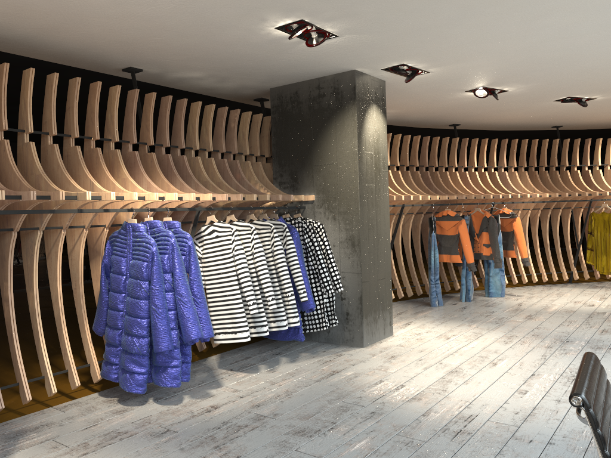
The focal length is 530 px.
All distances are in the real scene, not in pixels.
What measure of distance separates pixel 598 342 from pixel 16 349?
16.9ft

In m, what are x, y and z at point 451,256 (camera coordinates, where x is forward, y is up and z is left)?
(7.59, -0.53, -2.10)

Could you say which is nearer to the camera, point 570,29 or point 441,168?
point 570,29

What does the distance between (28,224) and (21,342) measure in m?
2.77

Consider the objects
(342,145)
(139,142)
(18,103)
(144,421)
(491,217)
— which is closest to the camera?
(144,421)

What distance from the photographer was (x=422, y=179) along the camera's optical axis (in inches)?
330

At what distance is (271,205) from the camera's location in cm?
568

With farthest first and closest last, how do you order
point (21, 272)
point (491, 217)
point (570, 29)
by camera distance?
point (21, 272)
point (491, 217)
point (570, 29)

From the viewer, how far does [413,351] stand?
5087mm

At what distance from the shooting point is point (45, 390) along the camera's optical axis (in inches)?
169

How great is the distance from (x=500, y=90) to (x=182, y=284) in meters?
4.61

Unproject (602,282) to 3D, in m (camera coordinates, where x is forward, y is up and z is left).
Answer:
(9.19, -1.09, -5.17)

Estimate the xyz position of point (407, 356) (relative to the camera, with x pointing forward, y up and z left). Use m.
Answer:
(4.91, -1.27, -0.94)

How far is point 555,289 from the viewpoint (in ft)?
28.1

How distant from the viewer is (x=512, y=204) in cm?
879

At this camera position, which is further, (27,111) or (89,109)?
(89,109)

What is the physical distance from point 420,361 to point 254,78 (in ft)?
10.6

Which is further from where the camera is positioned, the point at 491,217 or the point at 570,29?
the point at 491,217

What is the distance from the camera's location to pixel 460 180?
851 centimetres

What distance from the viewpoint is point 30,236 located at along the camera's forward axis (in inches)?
157

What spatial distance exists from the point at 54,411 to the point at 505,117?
7.38m

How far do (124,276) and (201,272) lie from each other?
0.83m

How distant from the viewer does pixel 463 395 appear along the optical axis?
12.6 ft
